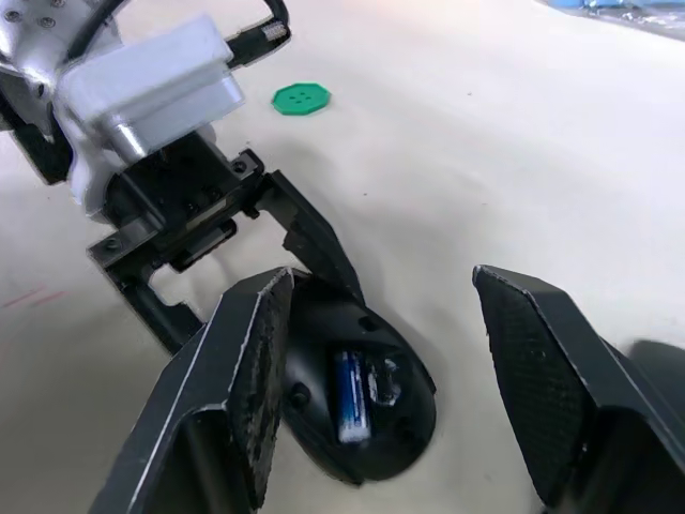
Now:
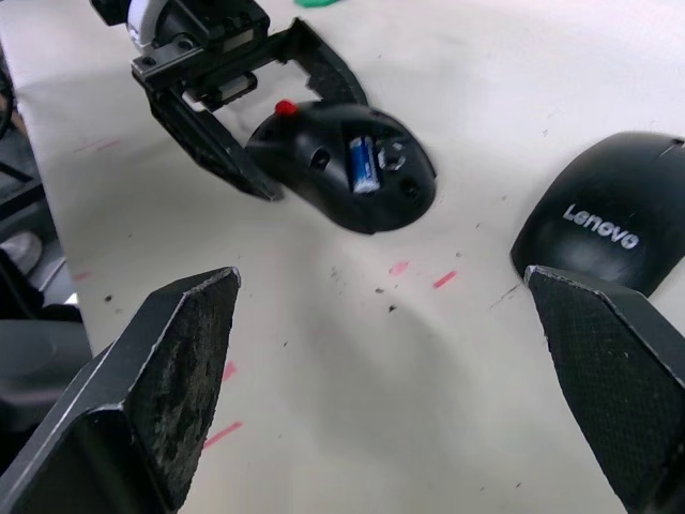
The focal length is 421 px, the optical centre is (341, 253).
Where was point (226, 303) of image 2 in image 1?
on the gripper
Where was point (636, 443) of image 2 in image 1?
on the gripper
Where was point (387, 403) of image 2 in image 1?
out of view
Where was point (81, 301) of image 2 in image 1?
out of view
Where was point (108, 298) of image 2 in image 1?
out of view
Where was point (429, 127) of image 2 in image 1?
[430, 303]
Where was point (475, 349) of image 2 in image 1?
out of view
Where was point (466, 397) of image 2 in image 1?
out of view
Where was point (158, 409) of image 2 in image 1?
on the gripper
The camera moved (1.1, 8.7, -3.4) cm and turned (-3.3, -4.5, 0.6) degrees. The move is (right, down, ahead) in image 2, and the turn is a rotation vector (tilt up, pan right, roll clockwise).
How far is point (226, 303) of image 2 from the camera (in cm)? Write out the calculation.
Same point in image 1: it moves with the camera, so can't triangulate
Depth ≈ 9.4 cm
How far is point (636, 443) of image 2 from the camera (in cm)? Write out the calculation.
Same point in image 1: it moves with the camera, so can't triangulate
Depth ≈ 6.5 cm
